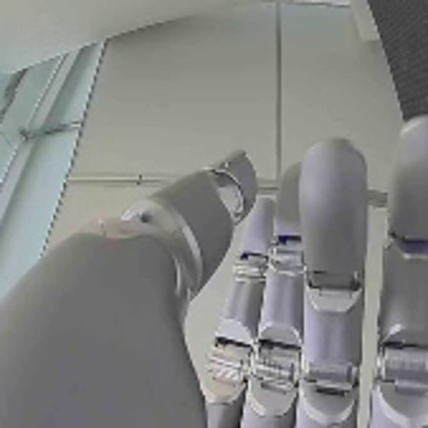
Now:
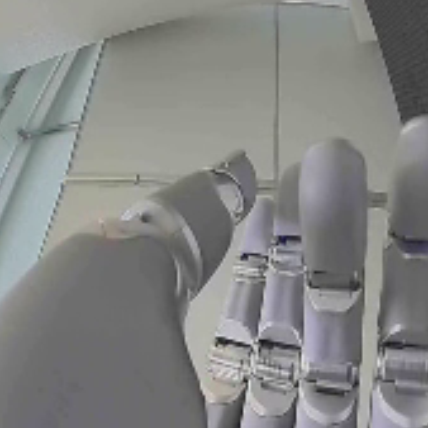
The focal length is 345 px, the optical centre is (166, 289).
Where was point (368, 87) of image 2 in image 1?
[370, 86]
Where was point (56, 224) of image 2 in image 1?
[59, 223]
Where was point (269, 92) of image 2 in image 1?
[271, 91]
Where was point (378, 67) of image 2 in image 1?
[380, 66]
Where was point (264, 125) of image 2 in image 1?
[266, 124]
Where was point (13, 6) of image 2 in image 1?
[15, 6]
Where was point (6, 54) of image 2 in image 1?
[8, 54]
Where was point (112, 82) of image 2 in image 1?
[114, 82]
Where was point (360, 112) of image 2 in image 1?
[363, 111]
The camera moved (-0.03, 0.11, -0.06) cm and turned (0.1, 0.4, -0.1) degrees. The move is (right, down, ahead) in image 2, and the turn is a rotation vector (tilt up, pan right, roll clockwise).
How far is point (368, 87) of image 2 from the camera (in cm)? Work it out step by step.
In image 1: (370, 86)
Lens distortion: too large to triangulate
Depth by eye ≈ 107.1 cm
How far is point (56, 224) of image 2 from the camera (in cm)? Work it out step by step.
In image 1: (59, 223)
Lens distortion: too large to triangulate
Depth by eye ≈ 122.2 cm
